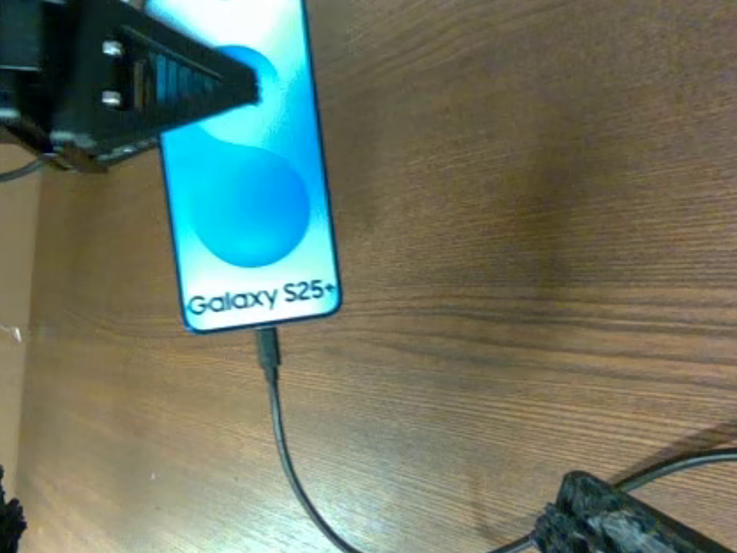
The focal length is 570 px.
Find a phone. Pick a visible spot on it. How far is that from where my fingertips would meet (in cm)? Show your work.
Where the fingertips would meet: pixel (282, 495), depth ≈ 9.5 cm
Phone: pixel (244, 157), depth ≈ 26.1 cm
Ahead = object depth − fingertip depth = 26.1 − 9.5 = 16.6 cm
Right of the fingertips ≈ -1.8 cm
Down from the fingertips ≈ -9.3 cm
Straight-line distance = √(ahead² + right² + down²) = √(16.6² + (-1.8)² + (-9.3)²) = 19.1 cm
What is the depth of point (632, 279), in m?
0.230
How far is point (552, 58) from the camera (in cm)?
26.6
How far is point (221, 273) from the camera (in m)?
0.258
